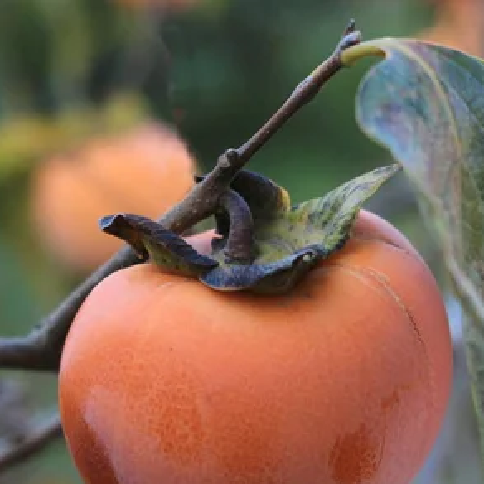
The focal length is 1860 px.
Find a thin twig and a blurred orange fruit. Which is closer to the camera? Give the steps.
Thin twig: pixel (176, 221), depth ~ 35.4 cm
Blurred orange fruit: pixel (108, 189), depth ~ 74.1 cm
Comparison: 35.4 < 74.1
Closer: thin twig
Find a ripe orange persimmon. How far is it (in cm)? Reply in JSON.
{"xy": [259, 401], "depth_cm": 32.8}
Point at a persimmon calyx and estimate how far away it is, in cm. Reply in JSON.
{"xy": [256, 232], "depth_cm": 36.5}
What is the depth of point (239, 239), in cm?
35.3
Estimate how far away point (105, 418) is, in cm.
33.8
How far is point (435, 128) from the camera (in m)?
0.321
